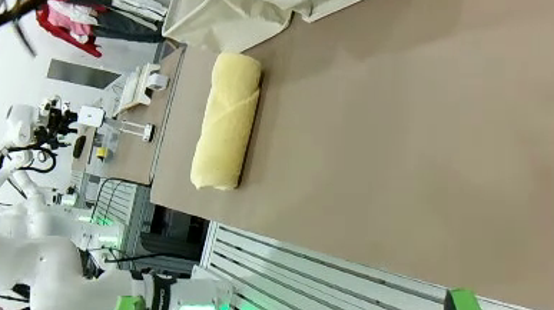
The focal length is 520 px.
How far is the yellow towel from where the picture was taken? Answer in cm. ~77.9 cm
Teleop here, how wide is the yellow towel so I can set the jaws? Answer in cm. ~7.6 cm
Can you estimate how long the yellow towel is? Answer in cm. ~21.0 cm
